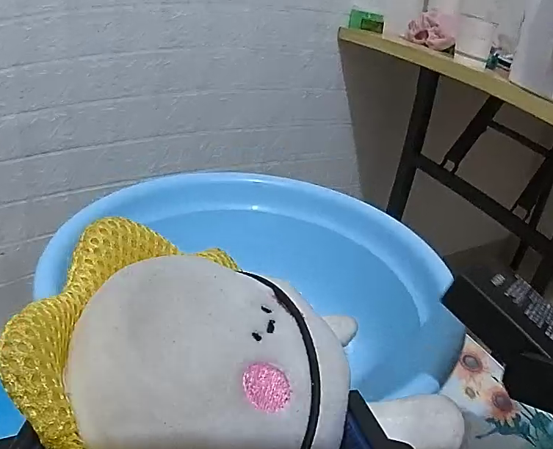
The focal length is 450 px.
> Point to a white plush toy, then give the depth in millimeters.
(x=197, y=411), 81 mm
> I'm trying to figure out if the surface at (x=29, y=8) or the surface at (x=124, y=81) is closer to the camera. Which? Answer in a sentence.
That would be the surface at (x=29, y=8).
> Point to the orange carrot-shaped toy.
I don't see any orange carrot-shaped toy in this image.
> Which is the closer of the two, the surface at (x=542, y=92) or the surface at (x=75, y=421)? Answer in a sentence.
The surface at (x=75, y=421) is in front.
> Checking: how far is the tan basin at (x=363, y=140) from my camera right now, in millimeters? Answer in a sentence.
The camera can't see the tan basin from here.
